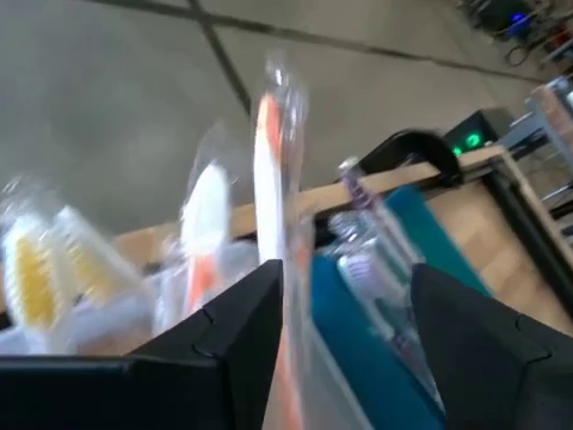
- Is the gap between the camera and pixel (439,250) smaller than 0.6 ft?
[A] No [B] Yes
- [A]
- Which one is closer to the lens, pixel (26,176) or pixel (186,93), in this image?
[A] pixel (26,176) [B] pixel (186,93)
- [A]
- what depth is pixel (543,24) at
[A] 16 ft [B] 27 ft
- [A]
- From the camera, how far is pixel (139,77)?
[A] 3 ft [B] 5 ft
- [B]
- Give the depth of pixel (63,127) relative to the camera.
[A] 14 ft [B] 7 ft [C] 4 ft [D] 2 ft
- [C]
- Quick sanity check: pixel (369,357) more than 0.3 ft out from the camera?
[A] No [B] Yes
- [B]
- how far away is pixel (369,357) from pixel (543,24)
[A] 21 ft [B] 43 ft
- [A]
